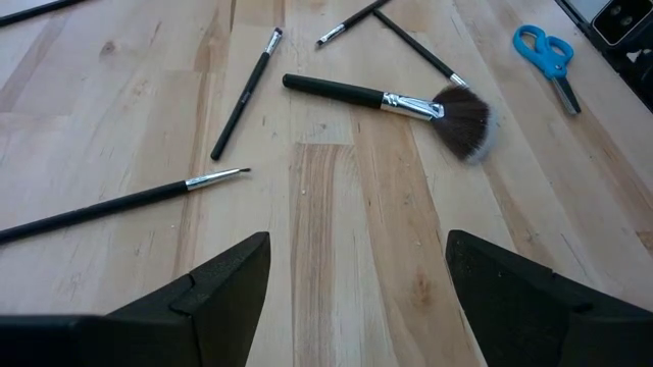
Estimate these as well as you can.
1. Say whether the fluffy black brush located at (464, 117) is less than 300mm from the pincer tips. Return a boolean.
true
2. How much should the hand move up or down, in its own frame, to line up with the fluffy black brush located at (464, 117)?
23mm up
